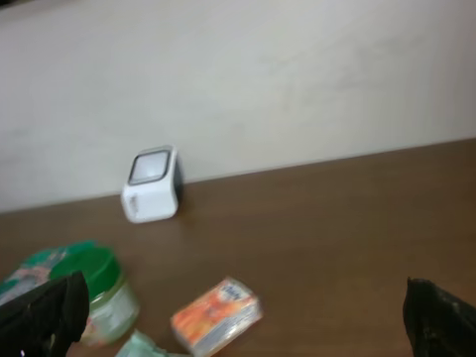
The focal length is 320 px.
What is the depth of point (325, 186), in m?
0.535
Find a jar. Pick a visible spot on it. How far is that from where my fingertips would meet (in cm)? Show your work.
Where the fingertips would meet: at (237, 295), depth ≈ 9.5 cm
Jar: at (114, 307), depth ≈ 32.2 cm
Ahead = object depth - fingertip depth = 32.2 - 9.5 = 22.7 cm
Right of the fingertips ≈ -12.4 cm
Down from the fingertips ≈ 9.6 cm
Total distance = √(ahead² + right² + down²) = √(22.7² + (-12.4)² + 9.6²) = 27.6 cm
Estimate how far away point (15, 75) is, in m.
0.617
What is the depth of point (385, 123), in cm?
58.7
